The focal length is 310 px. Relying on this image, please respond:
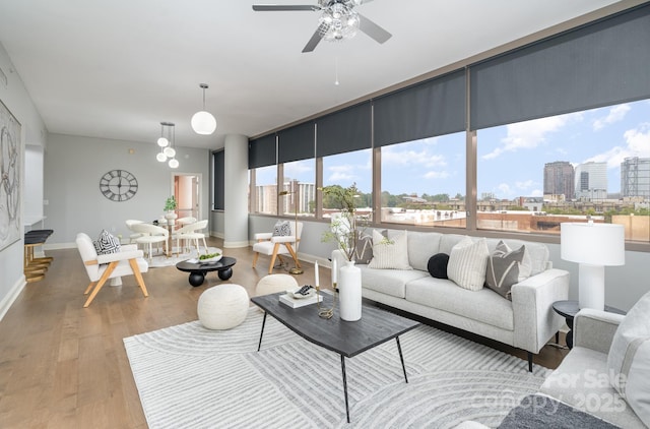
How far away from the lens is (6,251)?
355 centimetres

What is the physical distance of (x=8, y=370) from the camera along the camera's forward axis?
2.27 meters

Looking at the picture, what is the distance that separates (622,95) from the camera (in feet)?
8.79

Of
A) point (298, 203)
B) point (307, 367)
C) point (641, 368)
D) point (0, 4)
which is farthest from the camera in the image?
point (298, 203)

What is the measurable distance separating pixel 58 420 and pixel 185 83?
410cm

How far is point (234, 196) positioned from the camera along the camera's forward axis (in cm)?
811

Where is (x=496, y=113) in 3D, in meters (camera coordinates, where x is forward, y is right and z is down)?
(3.47, 1.89, -1.11)

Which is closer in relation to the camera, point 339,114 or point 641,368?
point 641,368

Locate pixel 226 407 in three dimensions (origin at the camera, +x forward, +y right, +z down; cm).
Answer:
(188, -58, 115)

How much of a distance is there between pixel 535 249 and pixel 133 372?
3.35m

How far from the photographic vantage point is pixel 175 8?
2756 millimetres

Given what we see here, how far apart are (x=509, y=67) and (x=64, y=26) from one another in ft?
14.9

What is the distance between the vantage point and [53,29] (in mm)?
3109

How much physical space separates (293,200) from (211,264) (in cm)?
293

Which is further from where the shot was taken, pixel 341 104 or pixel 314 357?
pixel 341 104

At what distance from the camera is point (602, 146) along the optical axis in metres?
2.87

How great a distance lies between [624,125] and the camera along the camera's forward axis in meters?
2.76

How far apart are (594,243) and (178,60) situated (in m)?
4.42

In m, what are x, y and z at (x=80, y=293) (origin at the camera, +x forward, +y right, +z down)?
(4.14, -3.22, 1.04)

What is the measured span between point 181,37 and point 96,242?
2.57 meters

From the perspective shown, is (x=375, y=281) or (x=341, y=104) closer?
(x=375, y=281)

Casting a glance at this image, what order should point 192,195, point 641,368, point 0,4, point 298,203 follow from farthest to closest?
point 192,195, point 298,203, point 0,4, point 641,368

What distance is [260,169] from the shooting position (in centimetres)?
816
